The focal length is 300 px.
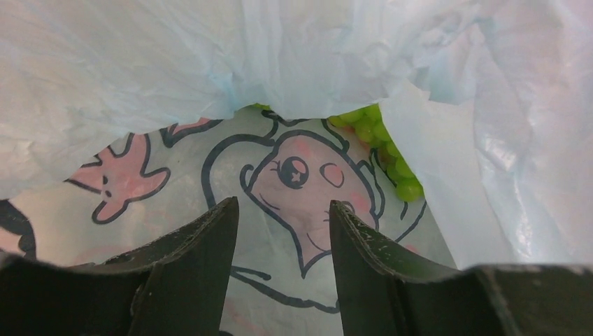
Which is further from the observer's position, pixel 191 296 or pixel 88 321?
pixel 191 296

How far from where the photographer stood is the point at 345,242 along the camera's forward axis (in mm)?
101

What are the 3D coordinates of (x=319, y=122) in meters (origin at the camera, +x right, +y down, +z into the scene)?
(0.019, -0.037, 0.239)

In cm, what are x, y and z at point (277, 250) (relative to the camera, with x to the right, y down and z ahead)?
(-1.2, 5.5, 20.7)

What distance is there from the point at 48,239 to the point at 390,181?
235 mm

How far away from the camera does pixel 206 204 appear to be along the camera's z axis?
0.19 metres

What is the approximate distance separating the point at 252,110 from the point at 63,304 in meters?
0.19

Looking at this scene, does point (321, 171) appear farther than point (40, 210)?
Yes

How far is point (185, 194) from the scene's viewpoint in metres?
0.19

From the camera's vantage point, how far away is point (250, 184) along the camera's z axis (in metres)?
0.21

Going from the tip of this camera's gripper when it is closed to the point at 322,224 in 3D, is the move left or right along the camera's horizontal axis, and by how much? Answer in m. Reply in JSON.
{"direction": "right", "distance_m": 0.026}

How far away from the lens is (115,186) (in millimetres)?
174

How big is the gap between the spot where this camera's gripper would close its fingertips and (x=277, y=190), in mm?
65

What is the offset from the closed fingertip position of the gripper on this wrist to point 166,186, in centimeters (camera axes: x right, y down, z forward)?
(-7.4, -0.7, 3.6)

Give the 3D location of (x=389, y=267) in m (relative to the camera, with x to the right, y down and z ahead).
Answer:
(0.022, 0.022, 0.070)

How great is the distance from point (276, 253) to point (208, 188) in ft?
0.21

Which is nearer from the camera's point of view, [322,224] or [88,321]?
[88,321]

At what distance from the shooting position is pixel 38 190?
15.8 cm

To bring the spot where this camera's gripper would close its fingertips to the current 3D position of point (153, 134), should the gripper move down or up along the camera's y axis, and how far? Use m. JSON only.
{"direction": "up", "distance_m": 0.039}

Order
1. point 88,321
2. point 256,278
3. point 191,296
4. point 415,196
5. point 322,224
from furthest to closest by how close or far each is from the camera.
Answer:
point 415,196 > point 322,224 > point 256,278 > point 191,296 > point 88,321

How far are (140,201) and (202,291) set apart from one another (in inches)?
4.25

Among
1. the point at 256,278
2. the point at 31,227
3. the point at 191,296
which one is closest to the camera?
the point at 191,296

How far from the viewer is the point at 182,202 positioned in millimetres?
187

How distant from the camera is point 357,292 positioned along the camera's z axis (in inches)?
3.22

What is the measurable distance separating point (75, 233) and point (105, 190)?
0.03 m

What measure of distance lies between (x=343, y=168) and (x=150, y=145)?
139 mm

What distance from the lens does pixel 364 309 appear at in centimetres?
7.5
